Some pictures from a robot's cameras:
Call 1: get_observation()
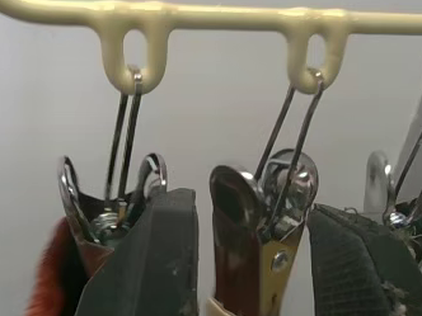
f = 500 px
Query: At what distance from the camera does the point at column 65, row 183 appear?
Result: 14.8 cm
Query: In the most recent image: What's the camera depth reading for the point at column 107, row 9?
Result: 16.2 cm
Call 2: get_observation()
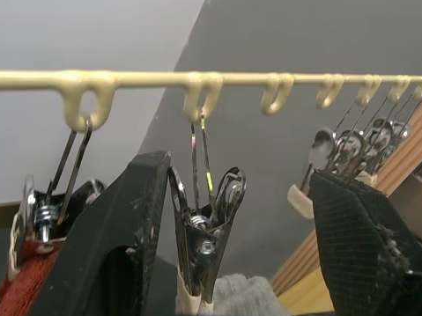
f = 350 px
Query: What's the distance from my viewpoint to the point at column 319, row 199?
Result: 9.6 cm
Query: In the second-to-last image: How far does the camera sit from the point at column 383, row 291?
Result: 6.8 cm
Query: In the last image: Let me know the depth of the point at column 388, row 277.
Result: 6.3 cm
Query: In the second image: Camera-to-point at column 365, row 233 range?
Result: 7.1 cm
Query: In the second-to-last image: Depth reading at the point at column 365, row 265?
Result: 7.4 cm
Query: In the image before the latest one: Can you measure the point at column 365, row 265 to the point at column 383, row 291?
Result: 0.7 cm
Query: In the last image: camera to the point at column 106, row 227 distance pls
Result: 6.7 cm
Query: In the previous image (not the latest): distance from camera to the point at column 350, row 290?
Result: 7.6 cm
